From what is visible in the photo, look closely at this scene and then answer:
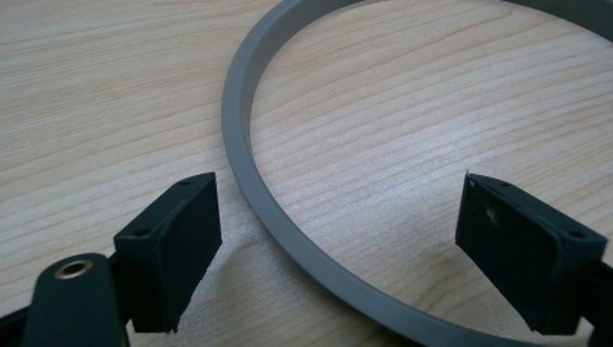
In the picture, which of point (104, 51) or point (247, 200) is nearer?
point (247, 200)

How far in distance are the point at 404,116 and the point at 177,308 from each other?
11.5cm

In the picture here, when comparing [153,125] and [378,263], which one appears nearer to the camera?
[378,263]

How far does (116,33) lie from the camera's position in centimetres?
17.8

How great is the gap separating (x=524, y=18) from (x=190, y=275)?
213 mm

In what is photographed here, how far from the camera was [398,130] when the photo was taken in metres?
0.135

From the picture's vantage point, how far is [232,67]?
13.5 centimetres

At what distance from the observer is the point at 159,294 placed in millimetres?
64

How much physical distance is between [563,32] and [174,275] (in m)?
0.218

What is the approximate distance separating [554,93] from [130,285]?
0.594ft

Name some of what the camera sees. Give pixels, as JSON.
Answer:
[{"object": "ring", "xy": [246, 145]}]

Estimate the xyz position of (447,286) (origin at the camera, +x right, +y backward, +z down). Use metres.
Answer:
(0.045, -0.101, 0.036)

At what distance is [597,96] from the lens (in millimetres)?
142

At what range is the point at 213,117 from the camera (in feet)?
0.467

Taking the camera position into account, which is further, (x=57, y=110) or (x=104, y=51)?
(x=104, y=51)

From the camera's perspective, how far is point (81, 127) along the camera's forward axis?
142 millimetres

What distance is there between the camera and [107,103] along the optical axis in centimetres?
15.0

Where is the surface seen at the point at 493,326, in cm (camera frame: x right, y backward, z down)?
(5.6, -9.4, 4.6)
